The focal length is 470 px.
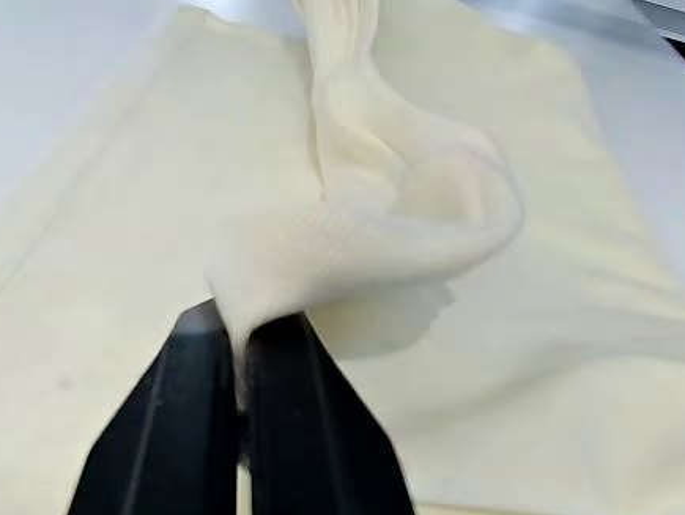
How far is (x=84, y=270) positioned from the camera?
0.149m

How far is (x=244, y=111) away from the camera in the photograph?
24.7cm

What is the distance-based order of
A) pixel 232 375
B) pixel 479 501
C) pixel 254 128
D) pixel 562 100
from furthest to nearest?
1. pixel 562 100
2. pixel 254 128
3. pixel 479 501
4. pixel 232 375

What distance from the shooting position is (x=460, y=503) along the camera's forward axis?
0.116 m

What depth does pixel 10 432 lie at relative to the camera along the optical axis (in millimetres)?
106

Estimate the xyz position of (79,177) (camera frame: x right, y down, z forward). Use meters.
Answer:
(-0.105, -0.032, 0.182)

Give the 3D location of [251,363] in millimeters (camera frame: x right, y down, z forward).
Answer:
(-13, 15, 68)

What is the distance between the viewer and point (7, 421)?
10.8 centimetres

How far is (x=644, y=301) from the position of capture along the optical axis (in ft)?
0.675

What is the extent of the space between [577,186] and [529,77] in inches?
4.56

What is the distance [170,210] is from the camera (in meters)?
0.181

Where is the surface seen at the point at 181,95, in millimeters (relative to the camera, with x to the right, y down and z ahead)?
(-84, -84, 248)

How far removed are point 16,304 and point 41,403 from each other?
36mm

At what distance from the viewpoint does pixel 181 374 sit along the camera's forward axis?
64mm

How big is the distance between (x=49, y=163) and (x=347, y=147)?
122 millimetres

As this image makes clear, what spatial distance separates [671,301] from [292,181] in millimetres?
160

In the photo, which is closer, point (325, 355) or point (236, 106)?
point (325, 355)

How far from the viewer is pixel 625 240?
0.238 meters

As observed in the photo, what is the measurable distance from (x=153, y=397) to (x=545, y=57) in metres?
0.386

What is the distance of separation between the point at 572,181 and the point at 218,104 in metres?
0.185

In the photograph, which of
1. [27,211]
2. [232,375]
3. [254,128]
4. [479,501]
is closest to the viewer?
[232,375]

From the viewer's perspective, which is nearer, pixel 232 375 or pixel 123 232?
pixel 232 375
